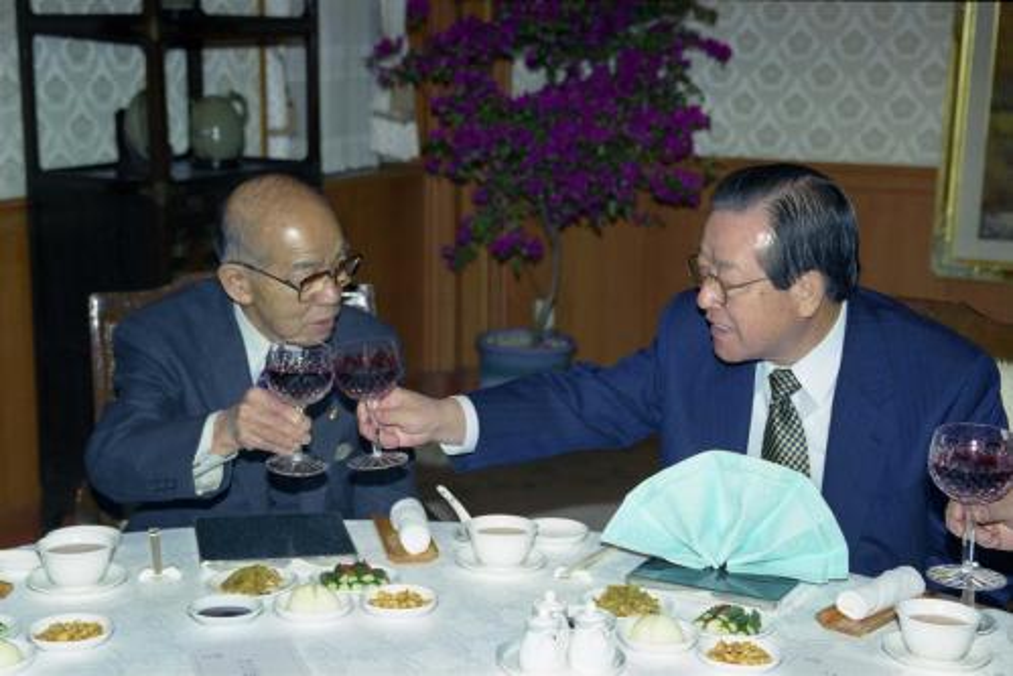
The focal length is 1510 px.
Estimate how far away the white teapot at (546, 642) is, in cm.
205.3
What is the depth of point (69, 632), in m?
2.154
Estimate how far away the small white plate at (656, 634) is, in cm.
214.1
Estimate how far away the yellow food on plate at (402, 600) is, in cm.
229.7
